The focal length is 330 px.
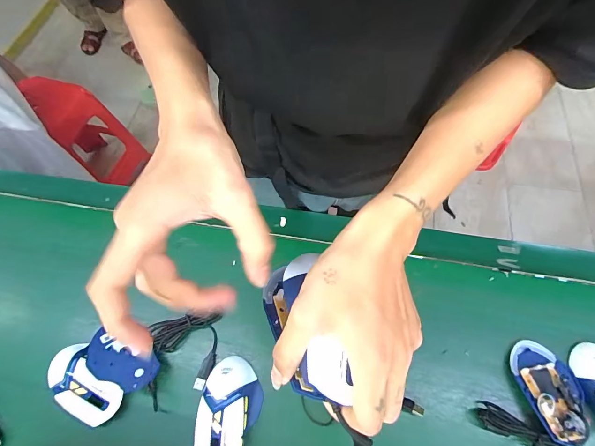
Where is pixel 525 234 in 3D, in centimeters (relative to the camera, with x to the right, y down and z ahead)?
(87.5, 4.4, 127.3)

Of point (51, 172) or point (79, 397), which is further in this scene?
point (51, 172)

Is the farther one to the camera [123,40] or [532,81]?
[123,40]

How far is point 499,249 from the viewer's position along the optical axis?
511mm

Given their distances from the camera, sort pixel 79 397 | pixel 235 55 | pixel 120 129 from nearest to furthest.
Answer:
pixel 235 55 → pixel 79 397 → pixel 120 129

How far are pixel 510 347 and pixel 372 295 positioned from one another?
355 mm

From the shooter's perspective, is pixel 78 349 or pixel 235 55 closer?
pixel 235 55

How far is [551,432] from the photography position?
1.259 ft

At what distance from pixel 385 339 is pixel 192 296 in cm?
12.7

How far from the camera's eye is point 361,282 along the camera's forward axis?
208 mm

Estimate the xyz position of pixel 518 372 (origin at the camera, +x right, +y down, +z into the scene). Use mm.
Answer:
(279, 190, 420)

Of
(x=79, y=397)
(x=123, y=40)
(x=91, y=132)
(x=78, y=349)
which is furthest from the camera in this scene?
(x=123, y=40)

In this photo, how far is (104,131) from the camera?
1.501 meters

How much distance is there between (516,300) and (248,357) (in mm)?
391

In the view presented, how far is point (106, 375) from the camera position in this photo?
42.0cm

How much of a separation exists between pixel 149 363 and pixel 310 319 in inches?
12.89

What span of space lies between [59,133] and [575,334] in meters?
1.352

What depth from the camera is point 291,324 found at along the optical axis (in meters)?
0.214

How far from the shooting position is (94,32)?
1.872 metres

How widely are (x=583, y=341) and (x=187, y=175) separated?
1.736 ft

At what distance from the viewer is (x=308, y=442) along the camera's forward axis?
0.454 m

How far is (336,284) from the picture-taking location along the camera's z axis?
0.682ft

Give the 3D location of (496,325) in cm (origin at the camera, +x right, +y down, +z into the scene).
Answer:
(27.4, 14.2, 45.9)
